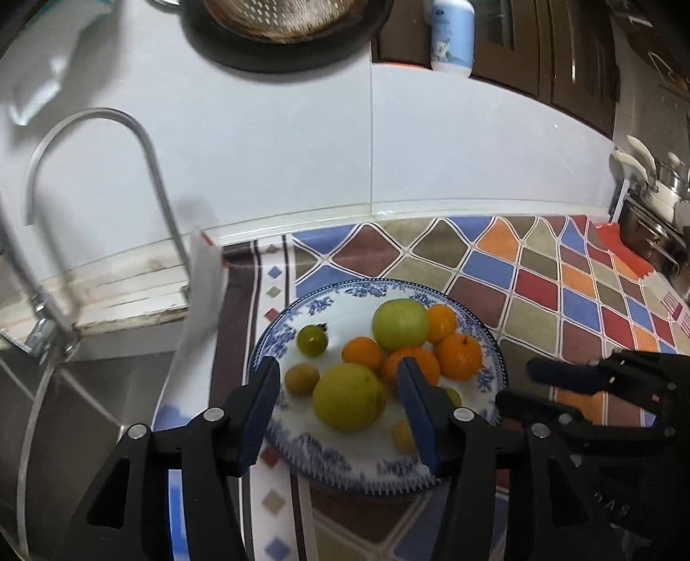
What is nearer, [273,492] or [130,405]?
[273,492]

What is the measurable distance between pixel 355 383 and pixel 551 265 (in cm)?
38.8

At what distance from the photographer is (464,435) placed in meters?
0.07

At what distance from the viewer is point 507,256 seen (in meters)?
0.37

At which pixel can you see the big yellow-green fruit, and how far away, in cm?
[349, 396], 15.8 cm

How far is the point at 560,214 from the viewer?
16.59 inches

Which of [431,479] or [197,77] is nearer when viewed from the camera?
[431,479]

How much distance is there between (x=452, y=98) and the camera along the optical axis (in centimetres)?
28.3

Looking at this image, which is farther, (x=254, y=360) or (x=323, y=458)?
(x=254, y=360)

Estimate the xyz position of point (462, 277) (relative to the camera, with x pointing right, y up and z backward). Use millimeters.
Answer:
(149, 5, -328)

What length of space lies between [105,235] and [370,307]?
378 mm

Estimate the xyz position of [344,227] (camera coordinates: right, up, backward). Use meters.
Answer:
(0.000, 0.067, -0.341)

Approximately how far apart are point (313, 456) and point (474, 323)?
0.627 ft

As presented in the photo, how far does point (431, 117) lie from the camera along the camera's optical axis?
29.6 cm

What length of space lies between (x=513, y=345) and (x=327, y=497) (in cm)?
22.3

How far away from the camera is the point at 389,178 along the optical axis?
342 millimetres

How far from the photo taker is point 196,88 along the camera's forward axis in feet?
0.70

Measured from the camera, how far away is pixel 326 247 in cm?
34.3

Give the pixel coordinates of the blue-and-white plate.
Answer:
[297,319]
